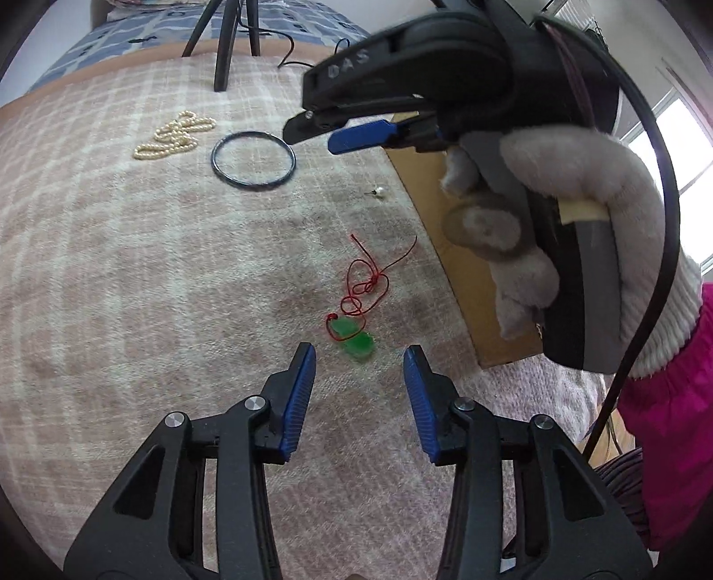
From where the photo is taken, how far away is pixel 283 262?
0.167 m

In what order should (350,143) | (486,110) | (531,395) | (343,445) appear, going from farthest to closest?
(531,395) > (350,143) > (343,445) > (486,110)

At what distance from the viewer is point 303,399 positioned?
0.081m

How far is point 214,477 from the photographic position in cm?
10.0

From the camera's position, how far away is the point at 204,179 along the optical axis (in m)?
0.169

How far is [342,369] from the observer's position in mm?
153

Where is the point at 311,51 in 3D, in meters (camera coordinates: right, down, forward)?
(-0.081, -0.400, 0.349)

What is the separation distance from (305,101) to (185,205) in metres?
0.116

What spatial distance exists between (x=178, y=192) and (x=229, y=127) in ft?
0.289

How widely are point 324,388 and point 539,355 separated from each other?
22.6 centimetres

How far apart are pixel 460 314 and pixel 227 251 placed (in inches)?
6.95

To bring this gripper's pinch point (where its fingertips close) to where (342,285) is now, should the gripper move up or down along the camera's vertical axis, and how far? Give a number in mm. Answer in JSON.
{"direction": "up", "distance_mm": 32}

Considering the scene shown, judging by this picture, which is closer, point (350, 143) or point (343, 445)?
point (343, 445)

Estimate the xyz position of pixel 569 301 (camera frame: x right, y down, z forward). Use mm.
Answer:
(79, 8, 80)

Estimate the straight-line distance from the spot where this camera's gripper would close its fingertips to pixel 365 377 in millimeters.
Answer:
35

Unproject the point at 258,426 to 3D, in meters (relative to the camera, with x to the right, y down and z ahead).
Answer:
(-0.026, 0.038, 0.061)

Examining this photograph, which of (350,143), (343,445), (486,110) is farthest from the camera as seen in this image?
(350,143)

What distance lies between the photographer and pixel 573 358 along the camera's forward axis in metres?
0.082

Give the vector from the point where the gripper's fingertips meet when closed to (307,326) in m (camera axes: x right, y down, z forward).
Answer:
(-0.029, -0.008, 0.026)

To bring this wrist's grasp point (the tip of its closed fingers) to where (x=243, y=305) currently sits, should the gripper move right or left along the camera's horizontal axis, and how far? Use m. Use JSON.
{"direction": "left", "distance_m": 0.064}

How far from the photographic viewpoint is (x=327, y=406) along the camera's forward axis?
0.461 ft

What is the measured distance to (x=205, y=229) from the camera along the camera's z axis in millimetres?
154

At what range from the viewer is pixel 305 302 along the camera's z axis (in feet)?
0.531

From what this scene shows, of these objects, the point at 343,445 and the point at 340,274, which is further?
the point at 340,274

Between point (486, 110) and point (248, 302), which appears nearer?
point (486, 110)

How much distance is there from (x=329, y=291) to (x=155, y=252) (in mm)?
114

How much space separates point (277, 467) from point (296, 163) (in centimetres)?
21.7
